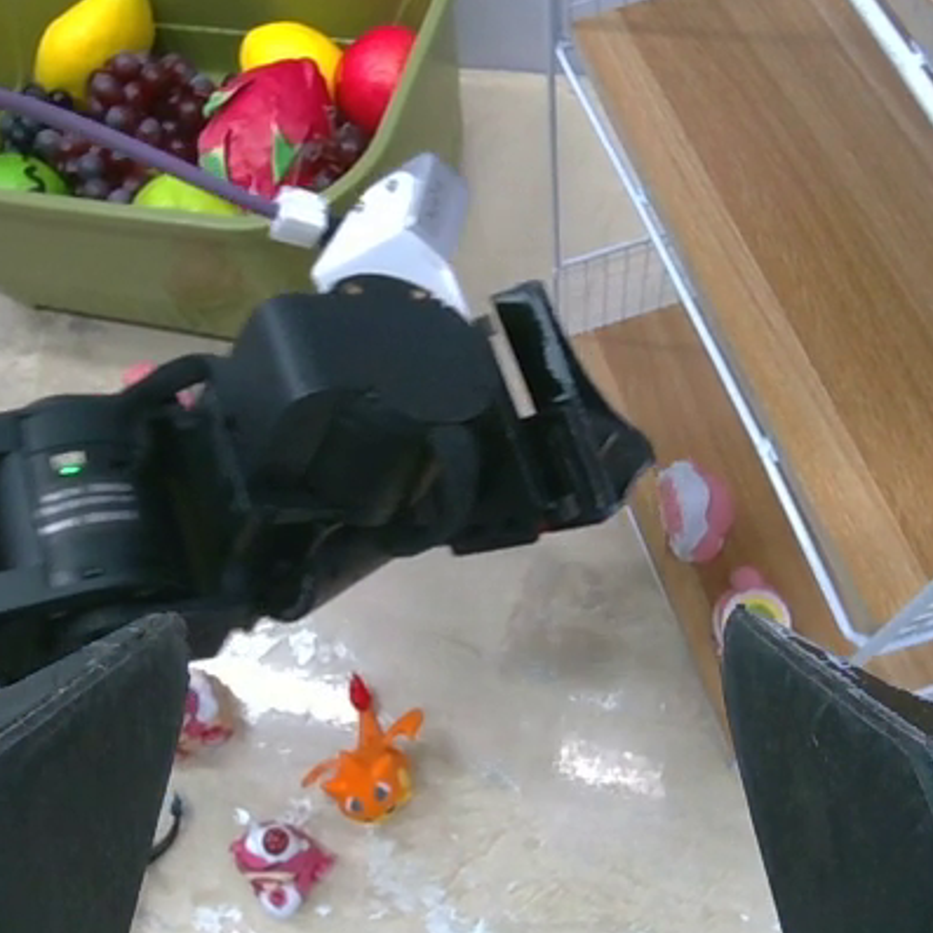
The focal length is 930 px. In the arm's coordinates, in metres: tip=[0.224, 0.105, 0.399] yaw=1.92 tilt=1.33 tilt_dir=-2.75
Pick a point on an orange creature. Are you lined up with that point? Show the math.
Orange creature: pixel (370, 786)
Where the gripper would land, going straight down: (560, 865)
Error right in the image ≈ -0.093 m
Error up in the image ≈ 0.033 m
Image right, in the arm's axes = (cos(yaw), sin(yaw)) = (cos(1.92), sin(1.92)) = (-0.342, 0.940)
Image up, in the arm's axes = (-sin(yaw), cos(yaw)) = (-0.940, -0.342)
Move = error right × image right + error up × image up = -0.093 × (-0.342, 0.940) + 0.033 × (-0.940, -0.342) = (0.001, -0.099) m
New position = tip + move = (0.224, 0.105) + (0.001, -0.099) = (0.225, 0.006) m
Length of the move = √(0.001² + (-0.099)²) = 0.099 m
Lined up (within 0.02 m)? 0.099 ≥ 0.02, so no
